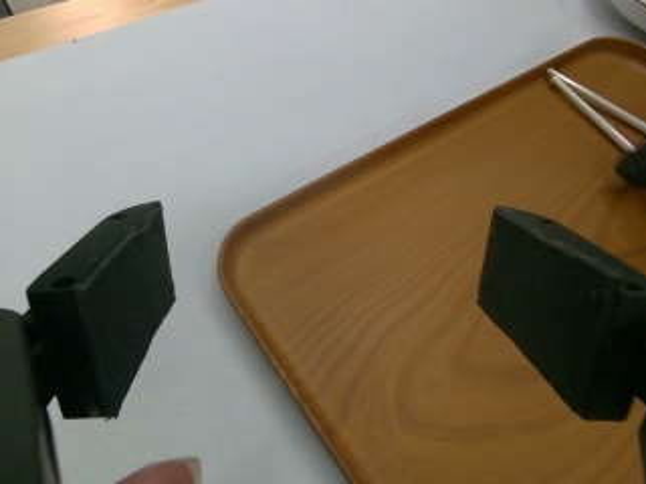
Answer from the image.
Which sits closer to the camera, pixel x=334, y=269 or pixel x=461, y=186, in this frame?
Pixel x=334, y=269 is closer.

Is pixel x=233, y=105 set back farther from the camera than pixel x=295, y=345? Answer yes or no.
yes

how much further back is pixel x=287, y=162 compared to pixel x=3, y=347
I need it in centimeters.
It's 21.4 centimeters farther away.

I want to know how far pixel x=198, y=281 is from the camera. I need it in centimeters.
Pixel x=198, y=281 sits about 22.8 centimeters away.

